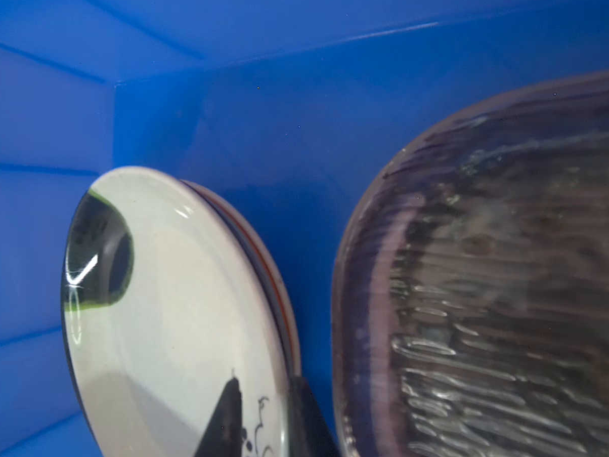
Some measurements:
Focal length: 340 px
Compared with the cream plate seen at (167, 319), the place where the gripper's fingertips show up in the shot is lower.
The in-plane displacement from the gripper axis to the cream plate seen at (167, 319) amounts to 5 centimeters to the left and 3 centimeters down.
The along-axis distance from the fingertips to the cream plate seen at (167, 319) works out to 6 centimeters.
